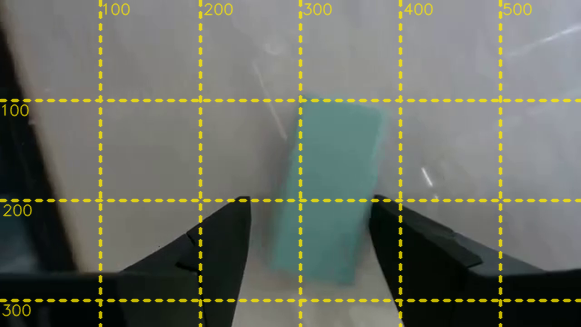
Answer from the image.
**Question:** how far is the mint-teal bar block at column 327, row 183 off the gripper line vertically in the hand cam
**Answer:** 1.5 centimeters up

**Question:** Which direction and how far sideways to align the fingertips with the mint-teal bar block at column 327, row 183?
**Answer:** 0.2 centimeters to the right

